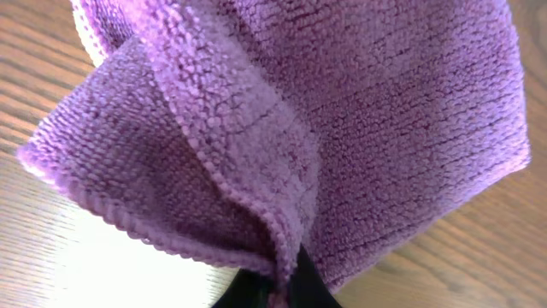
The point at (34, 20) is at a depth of 16.5 centimeters.
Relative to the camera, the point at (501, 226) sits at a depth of 26.6 centimeters.
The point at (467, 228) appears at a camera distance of 25.9 centimeters.
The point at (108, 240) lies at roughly 20.2 centimeters from the camera.
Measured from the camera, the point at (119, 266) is 20.8 centimeters away.
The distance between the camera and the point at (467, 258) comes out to 26.8 centimeters.
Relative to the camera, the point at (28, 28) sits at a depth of 16.5 centimeters.
